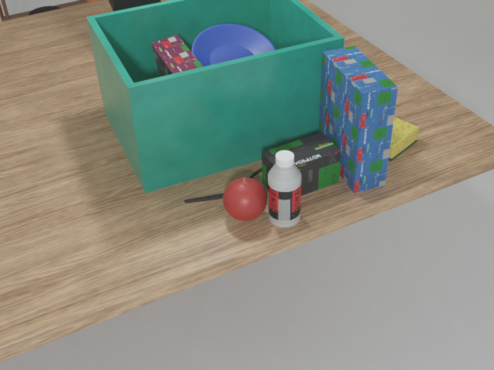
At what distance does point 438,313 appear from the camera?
1792 millimetres

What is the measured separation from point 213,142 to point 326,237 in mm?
906

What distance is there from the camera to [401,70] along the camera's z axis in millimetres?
1538

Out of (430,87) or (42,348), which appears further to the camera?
(42,348)

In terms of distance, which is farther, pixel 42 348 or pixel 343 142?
pixel 42 348

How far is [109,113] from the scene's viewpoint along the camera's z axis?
1356 millimetres

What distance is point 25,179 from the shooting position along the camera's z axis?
4.123 ft

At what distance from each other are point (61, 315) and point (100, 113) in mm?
557

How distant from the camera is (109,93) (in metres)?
1.289

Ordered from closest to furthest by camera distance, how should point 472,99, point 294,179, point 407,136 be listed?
1. point 294,179
2. point 407,136
3. point 472,99

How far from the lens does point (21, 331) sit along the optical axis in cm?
97.3

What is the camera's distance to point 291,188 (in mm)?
1081

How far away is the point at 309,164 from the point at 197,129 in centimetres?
20.7

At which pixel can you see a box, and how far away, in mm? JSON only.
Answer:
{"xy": [310, 162], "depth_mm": 1158}

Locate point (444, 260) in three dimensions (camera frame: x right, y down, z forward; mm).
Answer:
(577, 220, 1945)

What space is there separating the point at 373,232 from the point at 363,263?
0.140 m

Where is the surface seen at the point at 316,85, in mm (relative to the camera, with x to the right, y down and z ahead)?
(128, -183, 1232)

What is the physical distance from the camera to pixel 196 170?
4.046ft
